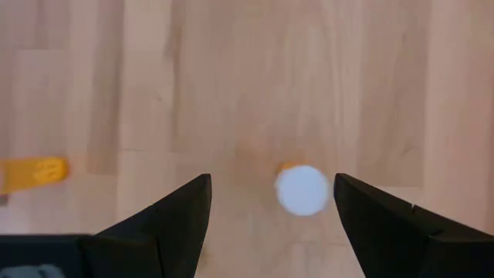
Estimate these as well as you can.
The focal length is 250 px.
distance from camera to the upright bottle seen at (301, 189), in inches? 5 inches, roughly.
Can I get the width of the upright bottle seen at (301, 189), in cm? My estimate is 3 centimetres.
